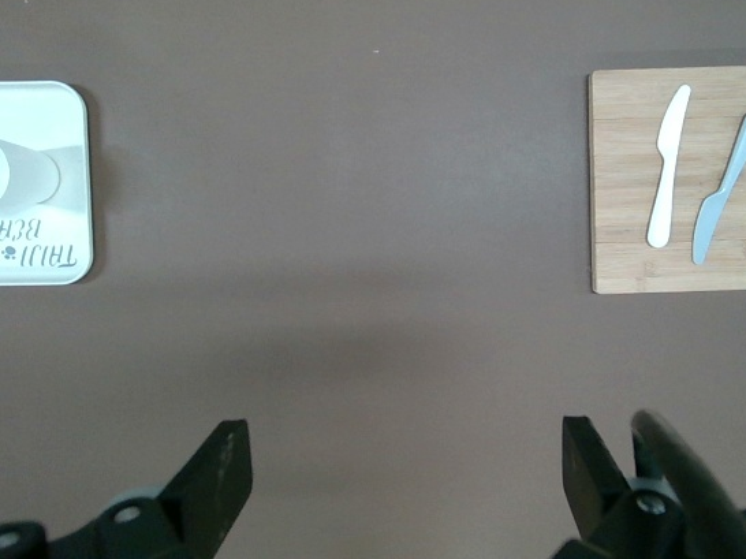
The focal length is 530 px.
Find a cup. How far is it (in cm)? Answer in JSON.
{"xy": [29, 172], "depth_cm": 52.7}
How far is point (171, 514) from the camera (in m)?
0.11
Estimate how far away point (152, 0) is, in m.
0.57
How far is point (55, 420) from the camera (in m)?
0.59
